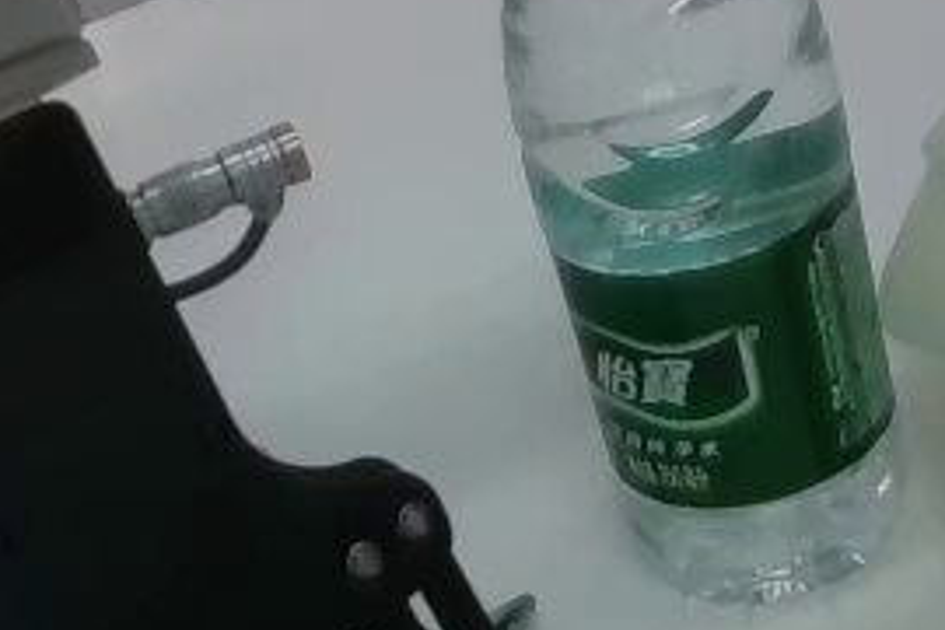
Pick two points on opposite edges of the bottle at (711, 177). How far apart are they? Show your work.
Physical span ≈ 5.8 cm
Endpoints: (536, 215), (847, 148)
Span in pixels = √((847 − 536)² + (215 − 148)²) = 318 px
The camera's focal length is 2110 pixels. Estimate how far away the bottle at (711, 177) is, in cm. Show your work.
Depth = focal length × physical span ÷ span in pixels = 2110 × 5.8 ÷ 318 = 38.5 cm
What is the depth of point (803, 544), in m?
0.423
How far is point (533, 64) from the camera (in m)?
0.373
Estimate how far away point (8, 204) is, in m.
0.285
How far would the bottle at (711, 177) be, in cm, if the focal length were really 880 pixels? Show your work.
Depth = focal length × physical span ÷ span in pixels = 880 × 5.8 ÷ 318 = 16.1 cm
